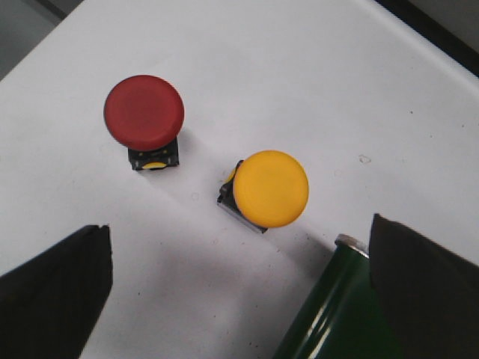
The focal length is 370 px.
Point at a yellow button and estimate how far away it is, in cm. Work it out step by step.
Location: (270, 188)
Edges: (246, 221), (291, 156)
Apparent size = √((291 − 246)² + (221 − 156)²) = 79 px
Actual size ≈ 4.0 cm
Depth = focal length × actual size / apparent size = 370 × 4.0 / 79 = 18.7 cm
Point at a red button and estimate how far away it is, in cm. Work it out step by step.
Location: (143, 114)
Edges: (103, 113), (183, 113)
Apparent size = 183 − 103 = 80 px
Actual size ≈ 3.8 cm
Depth = focal length × actual size / apparent size = 370 × 3.8 / 80 = 17.6 cm
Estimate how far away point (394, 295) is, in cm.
9.1
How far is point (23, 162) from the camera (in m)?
0.238
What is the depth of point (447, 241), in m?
0.270
